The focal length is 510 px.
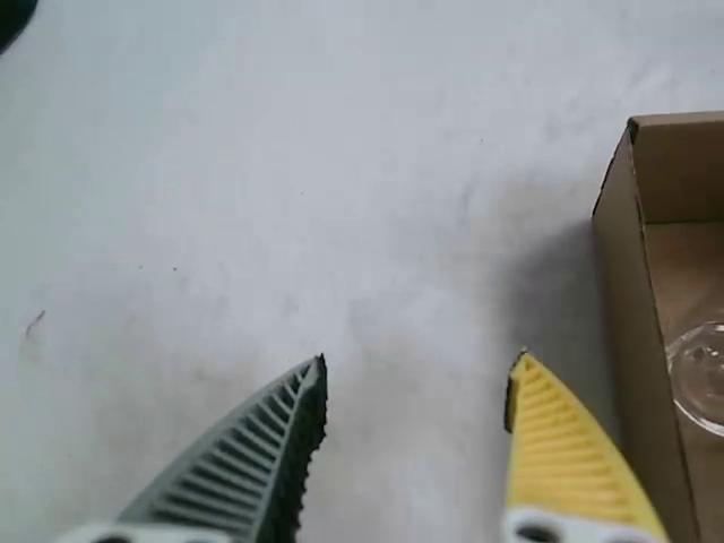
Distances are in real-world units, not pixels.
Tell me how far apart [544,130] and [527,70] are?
0.126 feet

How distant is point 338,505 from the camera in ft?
0.55

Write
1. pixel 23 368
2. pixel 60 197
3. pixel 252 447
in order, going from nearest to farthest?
pixel 252 447 → pixel 23 368 → pixel 60 197

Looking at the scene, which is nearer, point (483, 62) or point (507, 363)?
point (507, 363)

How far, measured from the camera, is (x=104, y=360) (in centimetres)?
20.4

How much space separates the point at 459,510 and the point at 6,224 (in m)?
0.24

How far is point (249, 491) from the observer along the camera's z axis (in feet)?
0.28

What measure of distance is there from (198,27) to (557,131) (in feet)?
0.69

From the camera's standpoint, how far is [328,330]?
0.20m

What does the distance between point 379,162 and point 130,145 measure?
0.13m

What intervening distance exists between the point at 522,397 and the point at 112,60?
298 millimetres

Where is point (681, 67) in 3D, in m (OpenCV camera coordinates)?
(0.145, -0.094, 0.233)

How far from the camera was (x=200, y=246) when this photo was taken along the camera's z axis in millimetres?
223

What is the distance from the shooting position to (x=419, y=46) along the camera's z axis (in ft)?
0.87

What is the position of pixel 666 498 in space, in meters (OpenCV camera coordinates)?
(0.074, 0.055, 0.124)

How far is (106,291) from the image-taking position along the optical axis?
219mm

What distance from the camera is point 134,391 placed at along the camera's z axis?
195mm

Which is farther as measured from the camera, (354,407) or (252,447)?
(354,407)

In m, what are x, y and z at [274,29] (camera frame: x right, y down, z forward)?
(-0.050, -0.136, 0.288)

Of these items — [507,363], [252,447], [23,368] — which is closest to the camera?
[252,447]

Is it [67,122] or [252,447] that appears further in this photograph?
[67,122]

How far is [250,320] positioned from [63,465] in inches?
3.29

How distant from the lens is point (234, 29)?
0.29m
